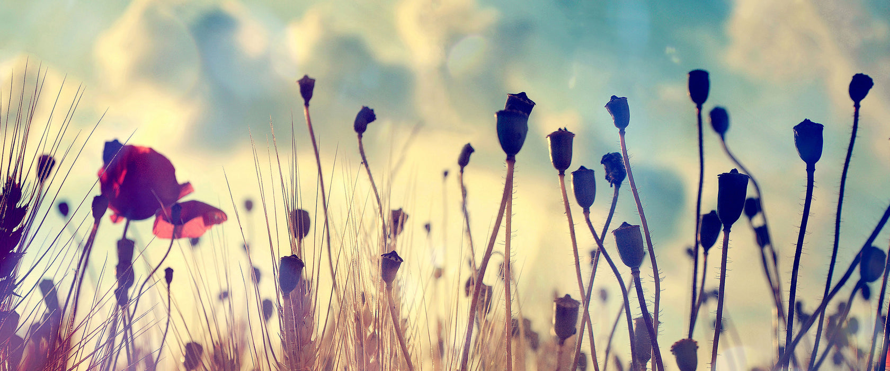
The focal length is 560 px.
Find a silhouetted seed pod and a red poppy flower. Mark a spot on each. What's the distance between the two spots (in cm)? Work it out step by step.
Silhouetted seed pod: at (731, 196), depth: about 17.9 cm
Red poppy flower: at (138, 182), depth: about 28.3 cm
Offset in the image plane: about 24.6 cm
Depth offset = 28.3 - 17.9 = 10.4 cm
Distance = sqrt(offset in the image plane^2 + depth offset^2) = sqrt(24.6^2 + 10.4^2) = 26.7 cm
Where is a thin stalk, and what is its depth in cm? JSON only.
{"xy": [837, 219], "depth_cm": 18.4}
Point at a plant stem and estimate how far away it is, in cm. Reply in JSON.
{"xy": [644, 229], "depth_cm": 20.3}
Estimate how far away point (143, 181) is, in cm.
28.3
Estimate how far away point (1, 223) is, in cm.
20.2
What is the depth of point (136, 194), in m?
0.283
